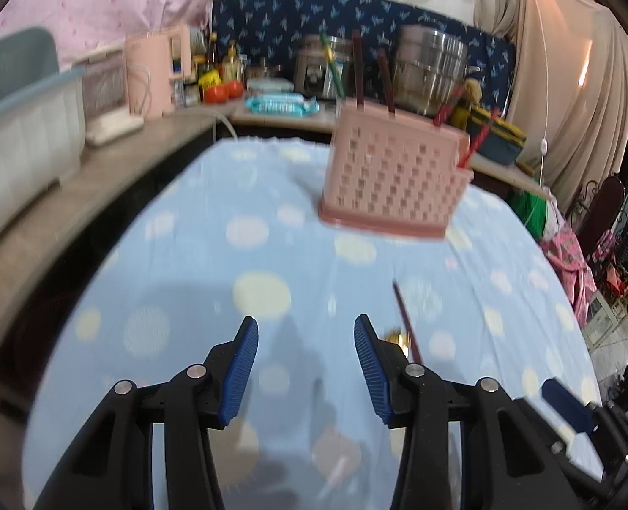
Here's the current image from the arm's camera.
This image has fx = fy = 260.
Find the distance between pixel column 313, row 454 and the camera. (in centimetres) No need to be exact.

14 centimetres

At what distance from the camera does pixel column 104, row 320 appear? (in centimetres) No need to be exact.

17 centimetres

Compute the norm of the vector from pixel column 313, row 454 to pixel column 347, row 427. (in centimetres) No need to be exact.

3 centimetres

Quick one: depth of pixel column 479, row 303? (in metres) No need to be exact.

0.26 metres

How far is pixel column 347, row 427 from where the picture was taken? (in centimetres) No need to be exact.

15 centimetres

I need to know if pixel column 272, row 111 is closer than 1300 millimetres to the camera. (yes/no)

Yes

